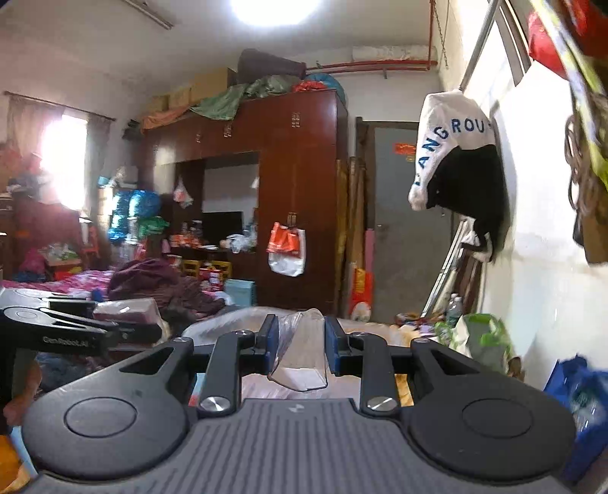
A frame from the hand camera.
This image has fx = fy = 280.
Input: camera to point x=407, y=268 distance pls
Roughly is fine.
Output: 9 ft
Input: camera to point x=298, y=261 distance pls
Roughly is fine.
Output: 9 ft
Input: camera to point x=366, y=245 distance pls
Roughly is fine.
Output: 9 ft
Input: camera to point x=221, y=257 distance pls
Roughly is fine.
Output: 10 ft
Input: camera to point x=122, y=142 distance pls
Roughly is fine.
Output: 11 ft
Input: camera to point x=395, y=65 distance pls
Roughly is fine.
Output: 8 ft
